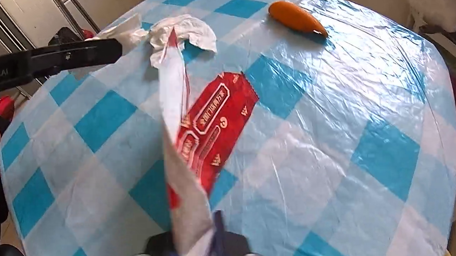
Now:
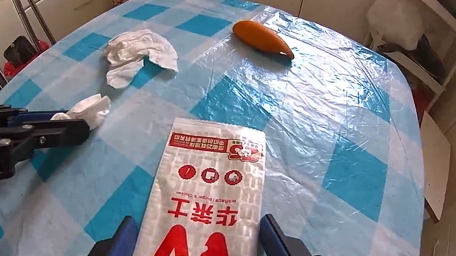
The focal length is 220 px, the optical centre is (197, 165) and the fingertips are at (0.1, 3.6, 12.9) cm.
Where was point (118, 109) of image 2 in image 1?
[162, 88]
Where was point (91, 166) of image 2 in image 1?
[137, 139]
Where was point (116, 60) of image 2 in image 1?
[159, 44]
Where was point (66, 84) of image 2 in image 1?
[112, 69]
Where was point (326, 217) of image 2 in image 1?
[353, 192]
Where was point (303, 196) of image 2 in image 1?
[331, 169]
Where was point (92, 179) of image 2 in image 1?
[138, 150]
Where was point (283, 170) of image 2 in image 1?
[313, 143]
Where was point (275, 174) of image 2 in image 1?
[305, 146]
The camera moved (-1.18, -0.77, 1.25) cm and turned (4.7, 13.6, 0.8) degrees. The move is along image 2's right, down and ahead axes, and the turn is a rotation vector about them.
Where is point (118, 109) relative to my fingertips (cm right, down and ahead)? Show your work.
Match in image 1: (162, 88)
Lens distortion: too large to triangulate
Depth ≈ 17.1 cm
Right of the camera ≈ -6.7 cm
Down from the camera ≈ -4.7 cm
From the fingertips = (right, down, depth) - fingertips = (-6.7, -4.7, 17.1) - (0.1, 3.6, 12.9) = (-6.8, -8.3, 4.2) cm
Between the fingers? no
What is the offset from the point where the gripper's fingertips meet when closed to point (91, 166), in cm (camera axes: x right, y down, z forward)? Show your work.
Match in image 1: (137, 139)
Lens distortion: too large to triangulate
Depth ≈ 14.4 cm
Right of the camera ≈ -7.6 cm
Down from the camera ≈ 0.1 cm
From the fingertips = (right, down, depth) - fingertips = (-7.6, 0.1, 14.4) - (0.1, 3.6, 12.9) = (-7.7, -3.5, 1.5) cm
Between the fingers? no
